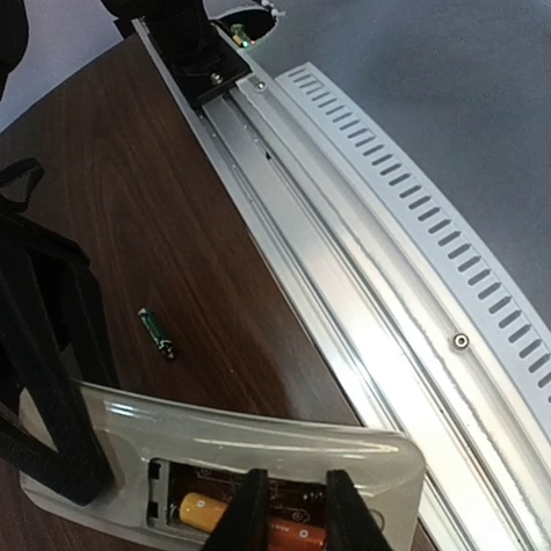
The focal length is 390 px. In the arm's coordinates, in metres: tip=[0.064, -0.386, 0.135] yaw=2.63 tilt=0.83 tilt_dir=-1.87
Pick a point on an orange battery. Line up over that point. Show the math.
Orange battery: at (202, 513)
Spot straight below the gripper: (297, 486)
Error right in the picture ≈ -0.027 m
Error up in the picture ≈ -0.009 m
Picture right, in the arm's axes = (cos(yaw), sin(yaw)) = (cos(2.63), sin(2.63)) = (-0.872, 0.490)
Picture up, in the arm's axes = (-sin(yaw), cos(yaw)) = (-0.490, -0.872)
Move = error right * picture right + error up * picture up = -0.027 * (-0.872, 0.490) + (-0.009) * (-0.490, -0.872) = (0.028, -0.005) m
Goal = tip + move = (0.064, -0.386) + (0.028, -0.005) = (0.092, -0.391) m
Length of the move = sqrt(0.028^2 + (-0.005)^2) = 0.028 m
Lined up to begin with (within 0.02 m)? 0.028 >= 0.02, so no
